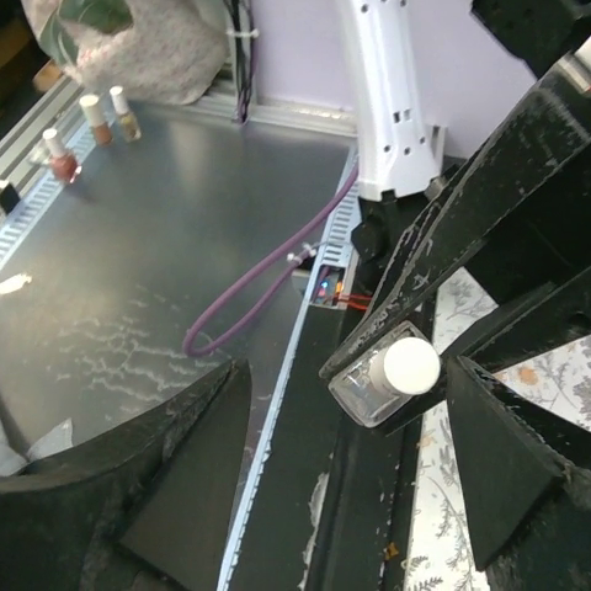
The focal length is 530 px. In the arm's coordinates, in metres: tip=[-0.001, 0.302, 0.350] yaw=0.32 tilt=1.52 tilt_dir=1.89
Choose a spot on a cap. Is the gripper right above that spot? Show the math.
Cap: pixel (411, 357)
Where the gripper would land: (329, 584)
Error right in the picture: about 0.017 m
Error up in the picture: about -0.002 m
Picture right, in the arm's axes = (cos(yaw), sin(yaw)) = (cos(0.32), sin(0.32)) = (0.949, 0.315)
Picture up, in the arm's axes = (-sin(yaw), cos(yaw)) = (-0.315, 0.949)
Move = error right * picture right + error up * picture up = 0.017 * (0.949, 0.315) + (-0.002) * (-0.315, 0.949) = (0.017, 0.003) m
Goal = tip + move = (-0.001, 0.302) + (0.017, 0.003) = (0.016, 0.305) m
Length of the move = sqrt(0.017^2 + 0.003^2) = 0.017 m
Lined up (within 0.02 m)? 0.017 < 0.02, so yes
